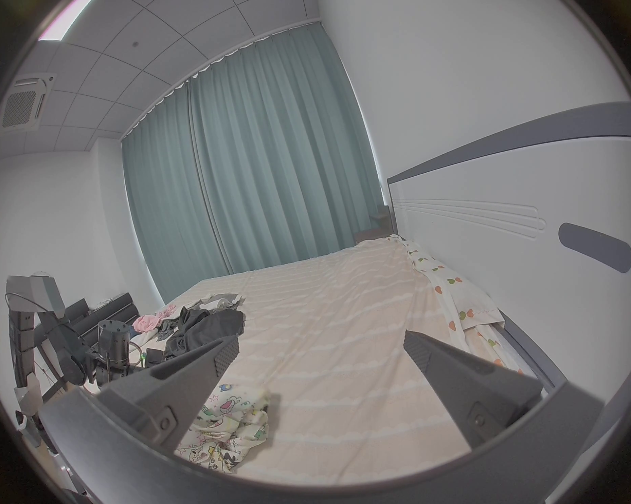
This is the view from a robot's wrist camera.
(1) Need depth of the surface at 465,181 from the camera. Give it in centimetres. Just the number.
Solution: 37.9
(2) Where along the depth axis is the surface at 287,389, counting from the camera in centimetres? Just the number.
Solution: 35.4
(3) Determine whether the surface at 356,278 or the surface at 272,270 is closer to the camera.
Solution: surface at 356,278
(4) What distance separates the surface at 208,135 from the camera in centimetres? Just the number.
Solution: 148.7
(5) Is the surface at 326,342 at less than 22 centimeters from the camera?
Solution: Nope.
(6) Looking at this photo, what's the depth of the surface at 256,200 in centimetres? Just the number.
Solution: 162.7
(7) Q: distance between the surface at 356,278 and the surface at 287,389 in centimetres? Just the number.
Solution: 45.2
